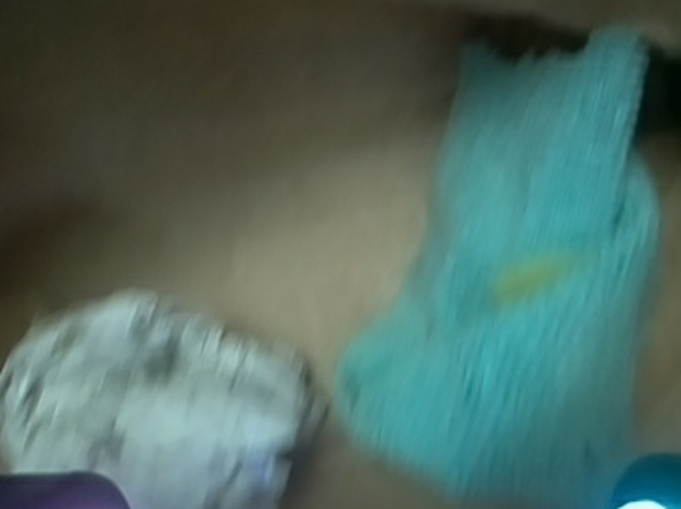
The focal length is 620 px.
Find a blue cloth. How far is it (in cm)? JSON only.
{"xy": [487, 385], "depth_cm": 10.4}
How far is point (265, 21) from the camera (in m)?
0.12
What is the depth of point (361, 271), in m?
0.15
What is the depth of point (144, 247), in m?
0.15
